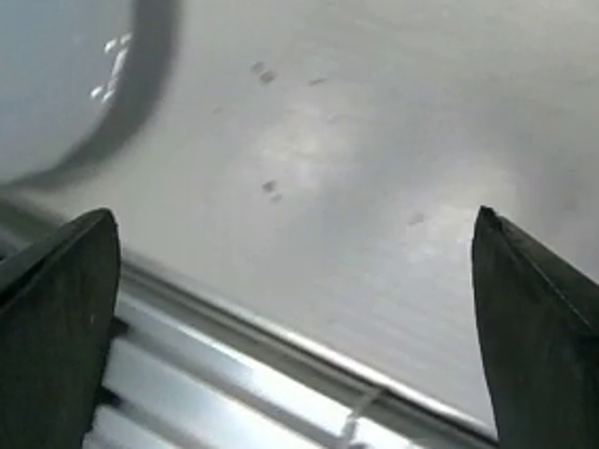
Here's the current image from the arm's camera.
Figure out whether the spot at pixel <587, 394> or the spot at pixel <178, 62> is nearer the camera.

The spot at pixel <587, 394> sits closer.

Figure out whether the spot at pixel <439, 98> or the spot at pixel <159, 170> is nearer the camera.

The spot at pixel <439, 98> sits closer.

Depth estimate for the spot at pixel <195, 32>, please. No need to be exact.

It's roughly 305mm from the lens.

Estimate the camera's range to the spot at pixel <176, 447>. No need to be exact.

It's about 332mm away.

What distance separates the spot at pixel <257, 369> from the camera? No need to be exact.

Approximately 310mm.

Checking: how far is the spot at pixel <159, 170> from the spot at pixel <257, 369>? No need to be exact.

Best guess: 83mm.

